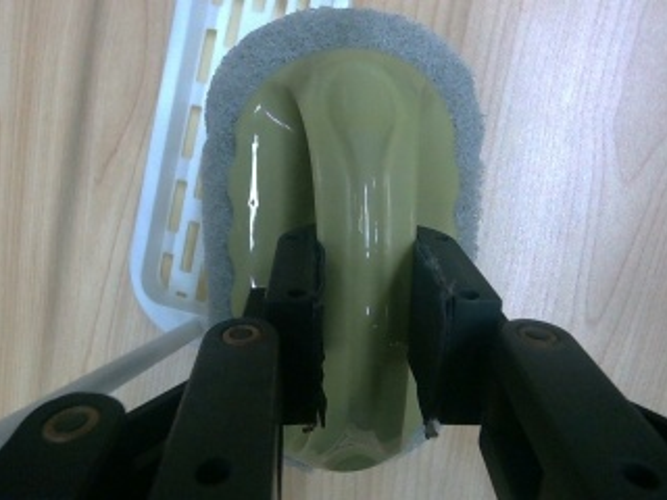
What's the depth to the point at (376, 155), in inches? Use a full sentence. The distance between the lens and the point at (376, 155) is 3.7 in.
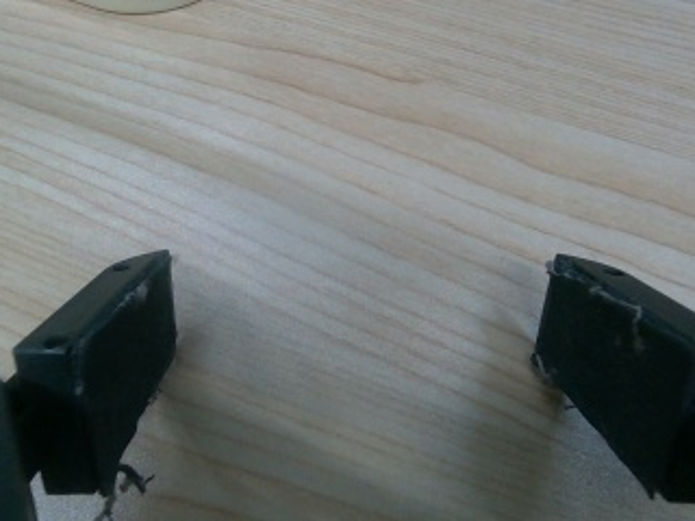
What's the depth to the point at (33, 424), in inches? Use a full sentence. The distance between the lens and the point at (33, 424) is 2.3 in.
